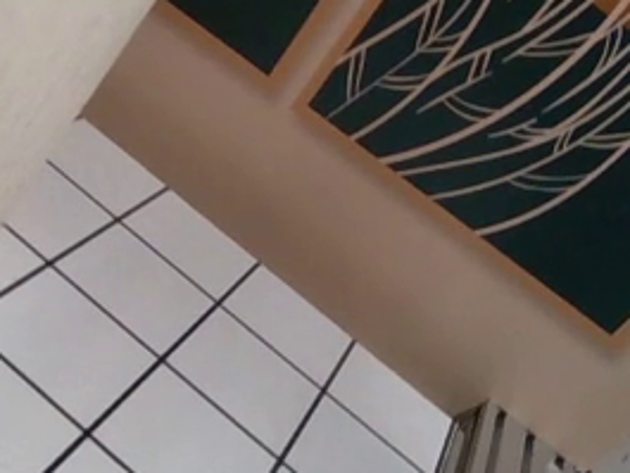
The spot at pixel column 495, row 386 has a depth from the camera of 84.4 cm.
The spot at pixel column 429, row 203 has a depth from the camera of 80.9 cm.
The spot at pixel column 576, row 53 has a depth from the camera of 74.2 cm.
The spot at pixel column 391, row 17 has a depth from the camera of 77.0 cm.
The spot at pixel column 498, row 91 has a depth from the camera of 76.6 cm.
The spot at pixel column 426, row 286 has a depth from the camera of 83.2 cm.
